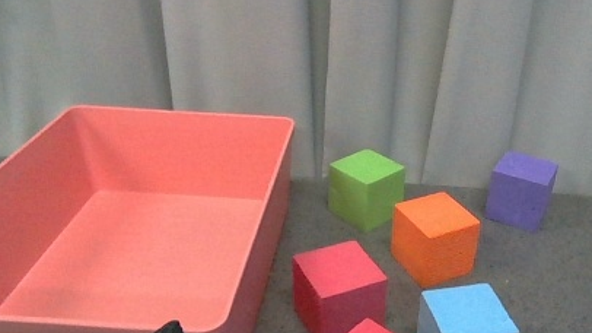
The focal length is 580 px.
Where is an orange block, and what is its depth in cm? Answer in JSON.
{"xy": [436, 235], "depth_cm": 53.0}
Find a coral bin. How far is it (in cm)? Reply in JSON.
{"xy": [131, 221], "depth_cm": 62.1}
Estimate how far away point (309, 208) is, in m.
0.67
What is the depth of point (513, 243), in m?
0.63
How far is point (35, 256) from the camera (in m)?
0.55
